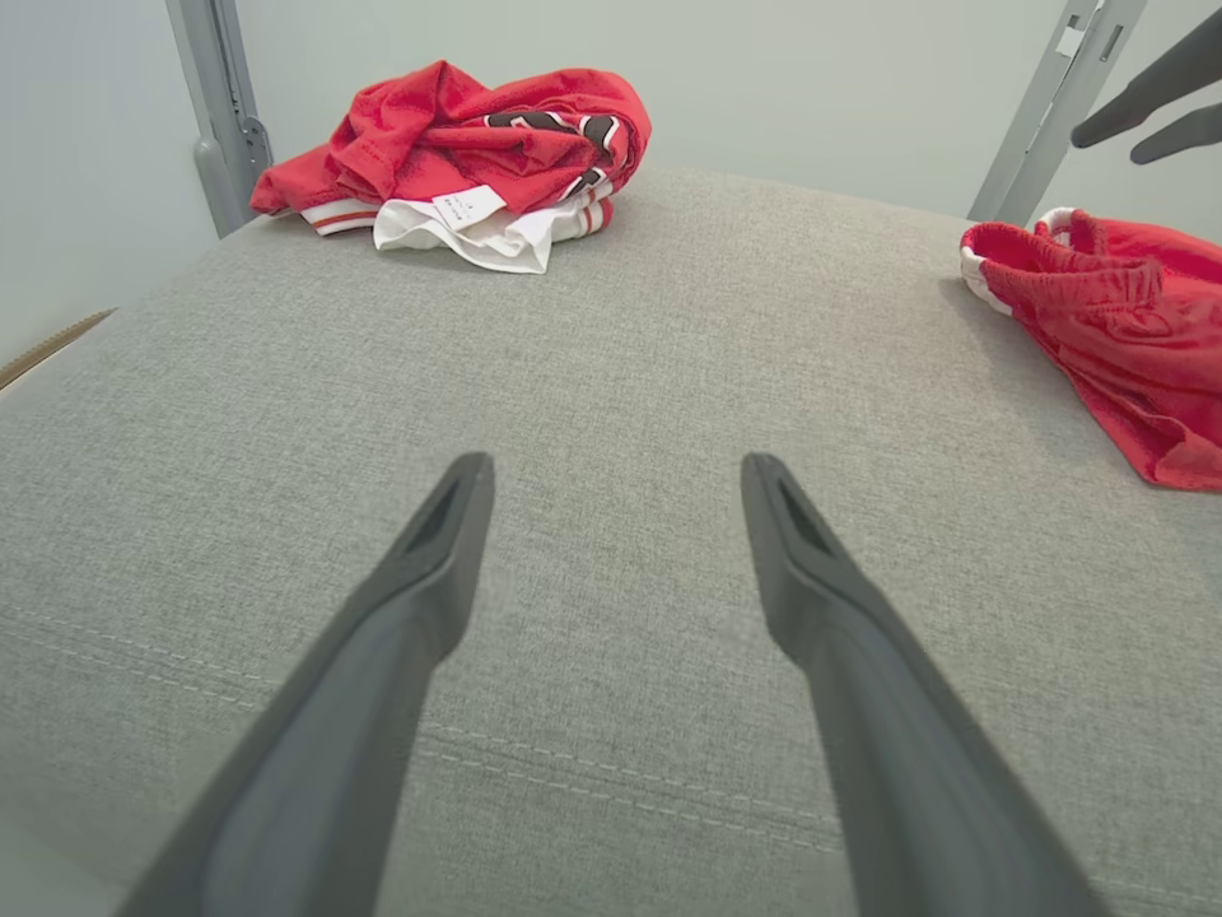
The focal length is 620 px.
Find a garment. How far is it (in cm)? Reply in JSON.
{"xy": [544, 138], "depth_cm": 31.9}
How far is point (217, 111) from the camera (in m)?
0.774
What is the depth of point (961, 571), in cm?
22.2
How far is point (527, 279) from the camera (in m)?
0.327
